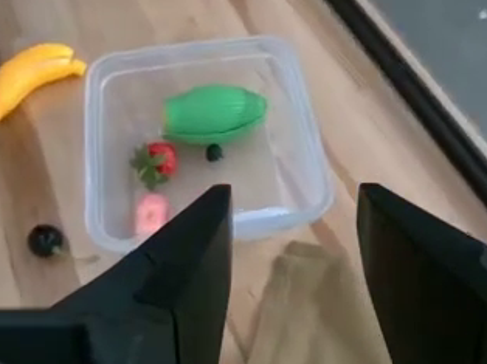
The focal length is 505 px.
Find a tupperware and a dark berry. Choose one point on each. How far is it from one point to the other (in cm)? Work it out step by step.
Tupperware: at (289, 174), depth ≈ 43.0 cm
Dark berry: at (45, 240), depth ≈ 37.6 cm
Gap in the image plane ≈ 19.1 cm
Depth gap = 43.0 - 37.6 = 5.4 cm
Distance = √(gap in the image plane² + depth gap²) = √(19.1² + 5.4²) = 19.8 cm
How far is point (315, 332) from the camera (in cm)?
35.6
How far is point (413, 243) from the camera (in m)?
0.08
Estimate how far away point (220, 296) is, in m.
0.09
